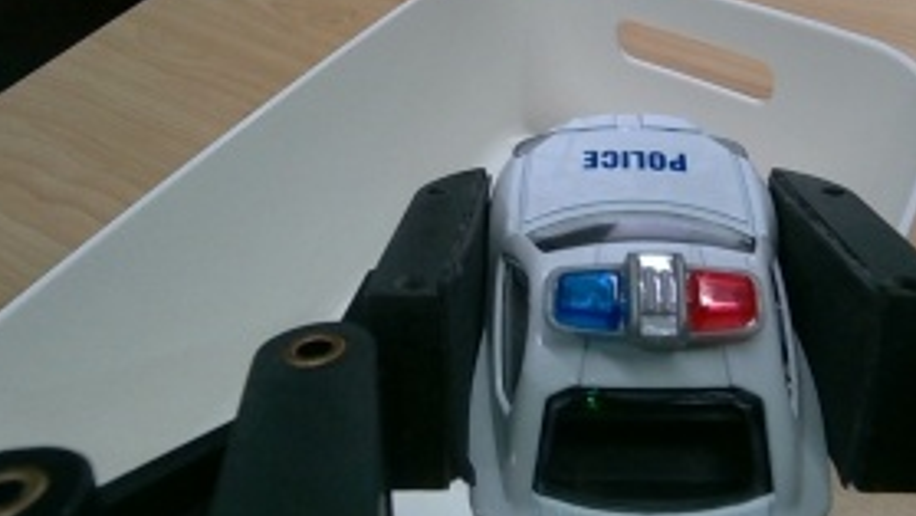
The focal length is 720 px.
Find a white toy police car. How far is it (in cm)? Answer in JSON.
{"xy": [651, 458], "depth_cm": 7.6}
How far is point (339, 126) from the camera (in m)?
0.279
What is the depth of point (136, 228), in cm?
22.7
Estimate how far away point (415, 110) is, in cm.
30.5
